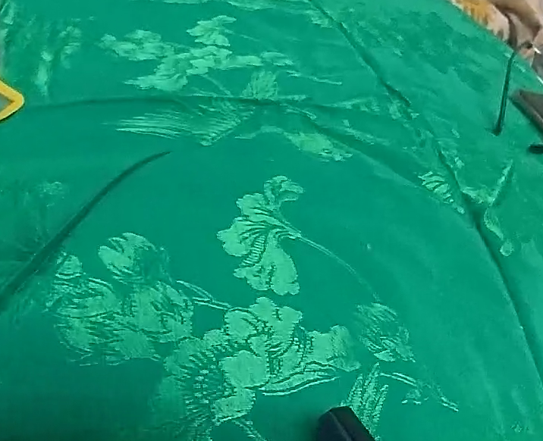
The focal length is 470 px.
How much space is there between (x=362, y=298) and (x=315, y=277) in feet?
0.056

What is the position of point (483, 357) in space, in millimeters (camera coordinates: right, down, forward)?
(76, 42, 145)

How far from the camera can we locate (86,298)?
12.7 centimetres

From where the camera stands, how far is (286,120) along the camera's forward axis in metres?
0.216

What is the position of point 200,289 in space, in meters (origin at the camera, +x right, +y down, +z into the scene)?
(-0.021, 0.021, 0.138)

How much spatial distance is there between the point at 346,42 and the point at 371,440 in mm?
277

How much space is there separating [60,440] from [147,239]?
0.231 feet

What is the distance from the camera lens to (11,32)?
25.3cm

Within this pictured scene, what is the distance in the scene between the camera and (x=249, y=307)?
5.41 inches

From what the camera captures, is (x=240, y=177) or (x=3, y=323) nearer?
(x=3, y=323)

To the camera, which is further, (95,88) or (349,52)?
(349,52)

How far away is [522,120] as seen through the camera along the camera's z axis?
298 mm

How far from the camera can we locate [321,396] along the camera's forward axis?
12.2cm

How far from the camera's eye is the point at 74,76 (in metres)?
0.217

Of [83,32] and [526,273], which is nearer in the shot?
[526,273]

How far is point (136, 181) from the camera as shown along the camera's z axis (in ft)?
0.546

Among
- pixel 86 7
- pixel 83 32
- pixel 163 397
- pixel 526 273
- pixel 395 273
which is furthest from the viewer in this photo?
pixel 86 7

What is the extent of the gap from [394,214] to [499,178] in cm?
8.8

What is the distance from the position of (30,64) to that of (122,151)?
0.332 ft

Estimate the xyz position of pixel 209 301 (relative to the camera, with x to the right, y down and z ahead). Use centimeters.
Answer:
(-1.8, 2.4, 13.6)

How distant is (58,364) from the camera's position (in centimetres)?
11.0

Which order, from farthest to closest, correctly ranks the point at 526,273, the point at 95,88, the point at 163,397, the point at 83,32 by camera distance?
the point at 83,32 → the point at 95,88 → the point at 526,273 → the point at 163,397

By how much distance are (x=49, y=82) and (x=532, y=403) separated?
251mm
